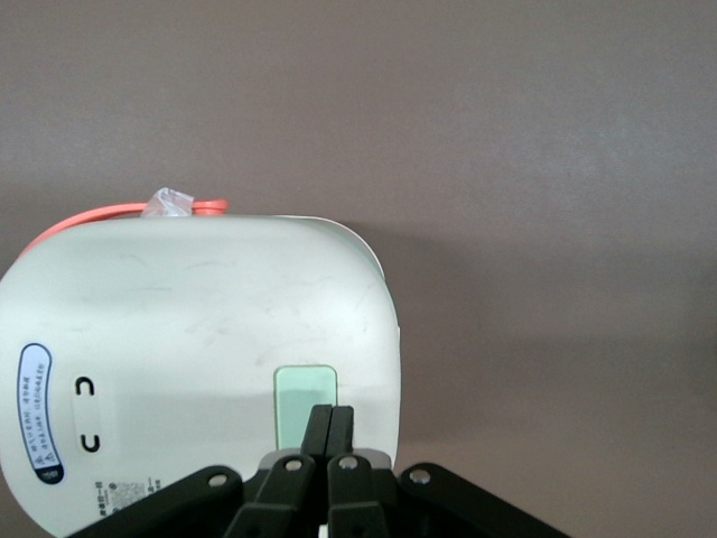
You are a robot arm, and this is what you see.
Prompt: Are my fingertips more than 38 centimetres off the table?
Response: nope

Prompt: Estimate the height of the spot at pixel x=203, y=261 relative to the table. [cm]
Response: 18.0

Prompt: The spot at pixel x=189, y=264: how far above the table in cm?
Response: 18.0

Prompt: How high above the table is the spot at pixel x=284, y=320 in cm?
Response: 18.3

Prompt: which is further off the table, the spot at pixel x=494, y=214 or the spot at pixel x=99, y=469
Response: spot at pixel x=99, y=469

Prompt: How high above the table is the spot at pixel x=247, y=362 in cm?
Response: 18.4

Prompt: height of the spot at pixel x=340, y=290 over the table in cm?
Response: 17.8

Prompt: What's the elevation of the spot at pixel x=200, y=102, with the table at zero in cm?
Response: 0.0

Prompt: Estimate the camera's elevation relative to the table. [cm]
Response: 34.9

